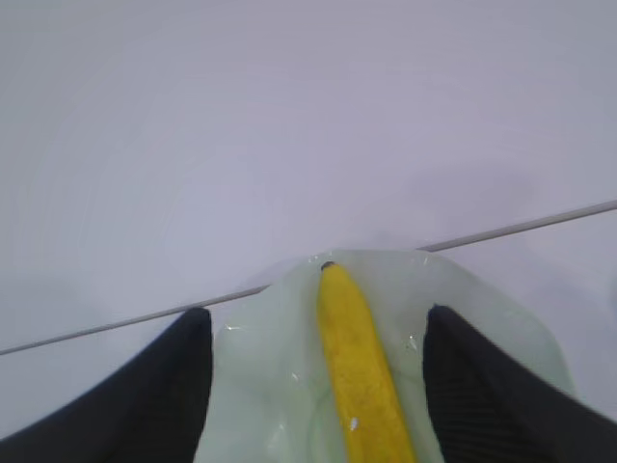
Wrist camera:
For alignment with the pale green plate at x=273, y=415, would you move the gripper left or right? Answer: Left.
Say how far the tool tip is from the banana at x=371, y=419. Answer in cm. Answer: 17.7 centimeters.
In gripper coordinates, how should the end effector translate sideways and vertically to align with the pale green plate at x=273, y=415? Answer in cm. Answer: Left 2.6 centimeters; down 15.6 centimeters.
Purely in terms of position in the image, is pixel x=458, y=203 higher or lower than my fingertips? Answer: Higher.
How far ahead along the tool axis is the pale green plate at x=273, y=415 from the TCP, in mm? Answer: 139 millimeters.
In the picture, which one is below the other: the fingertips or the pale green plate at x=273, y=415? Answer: The pale green plate at x=273, y=415.
